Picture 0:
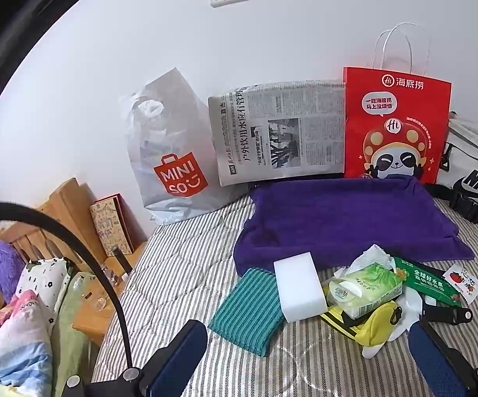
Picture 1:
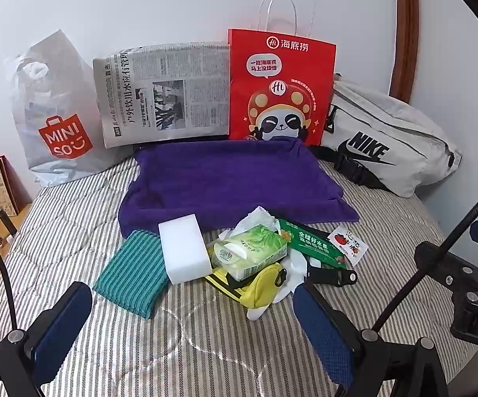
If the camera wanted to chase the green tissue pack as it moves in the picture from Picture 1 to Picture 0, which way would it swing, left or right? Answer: right
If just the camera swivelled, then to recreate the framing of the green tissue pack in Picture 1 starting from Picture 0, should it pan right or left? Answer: right
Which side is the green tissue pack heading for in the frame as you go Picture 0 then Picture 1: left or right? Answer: left
